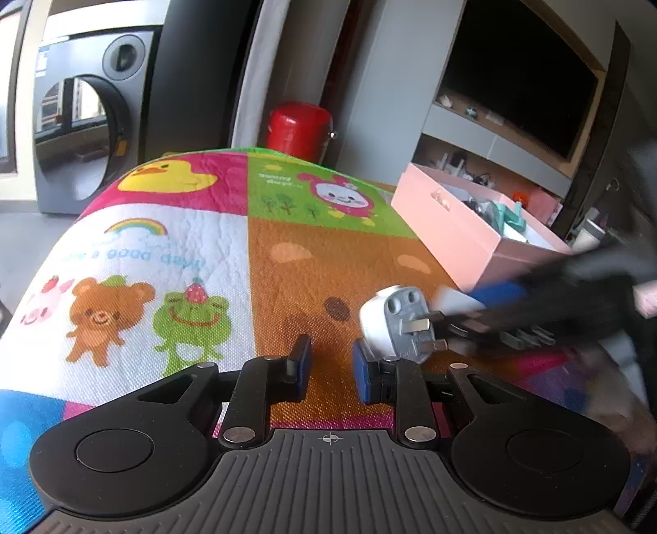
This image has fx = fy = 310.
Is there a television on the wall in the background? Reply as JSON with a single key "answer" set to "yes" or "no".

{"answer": "yes"}

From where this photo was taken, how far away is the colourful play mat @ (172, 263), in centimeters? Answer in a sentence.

The depth is 19.6 cm.

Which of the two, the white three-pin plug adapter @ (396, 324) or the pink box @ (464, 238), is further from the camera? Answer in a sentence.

The pink box, it's more distant.

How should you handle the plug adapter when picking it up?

Grip its plastic body, not the metal pins.

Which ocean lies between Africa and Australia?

The Indian Ocean lies between Africa and Australia.

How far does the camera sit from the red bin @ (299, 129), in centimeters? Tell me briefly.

107.5 cm from the camera.

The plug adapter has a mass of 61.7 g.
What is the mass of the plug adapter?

The plug adapter has a mass of 61.7 g.

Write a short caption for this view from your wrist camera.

A black gripper reaches over a colourful mat printed with cartoon animals, with a plug adapter and an open box nearby.

